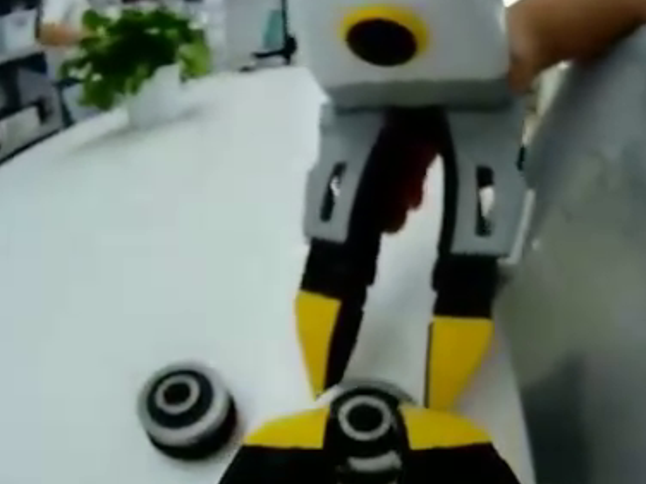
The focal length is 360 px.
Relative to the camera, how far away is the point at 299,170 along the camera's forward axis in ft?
1.289

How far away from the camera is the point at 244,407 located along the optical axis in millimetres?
152

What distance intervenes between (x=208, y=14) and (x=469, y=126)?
4.560m

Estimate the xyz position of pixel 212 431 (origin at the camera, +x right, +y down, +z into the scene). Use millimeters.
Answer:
(-45, 74, 125)

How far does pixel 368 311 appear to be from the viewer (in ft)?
0.660

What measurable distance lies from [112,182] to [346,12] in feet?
1.475

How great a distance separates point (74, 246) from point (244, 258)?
189 millimetres

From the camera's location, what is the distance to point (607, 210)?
16.3 centimetres

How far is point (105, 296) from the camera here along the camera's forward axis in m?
0.227

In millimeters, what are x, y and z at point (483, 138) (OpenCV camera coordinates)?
(61, -40, 125)

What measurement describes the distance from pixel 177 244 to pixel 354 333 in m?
0.186

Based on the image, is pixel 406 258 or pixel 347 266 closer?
pixel 347 266

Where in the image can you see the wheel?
(365, 423)

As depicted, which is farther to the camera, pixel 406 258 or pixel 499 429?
pixel 406 258

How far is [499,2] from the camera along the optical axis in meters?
0.097

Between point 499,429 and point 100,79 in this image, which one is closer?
point 499,429

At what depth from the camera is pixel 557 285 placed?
189 mm

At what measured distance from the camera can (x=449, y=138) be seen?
0.135 metres
